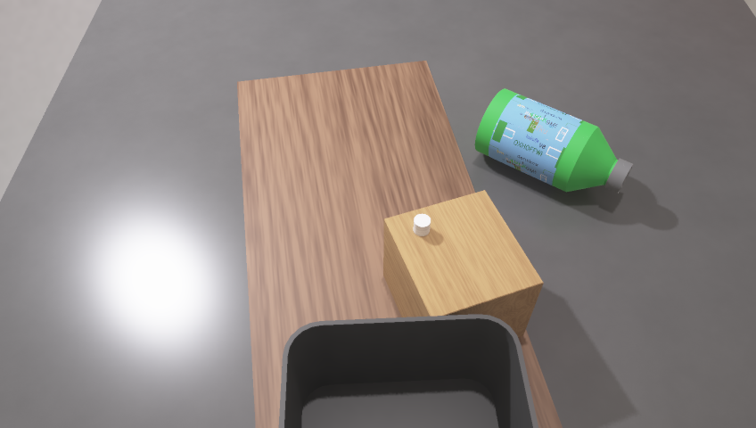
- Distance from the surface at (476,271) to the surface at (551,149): 17.5 cm
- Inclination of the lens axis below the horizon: 51°
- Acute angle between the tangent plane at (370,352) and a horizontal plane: 90°
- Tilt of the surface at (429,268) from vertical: 90°
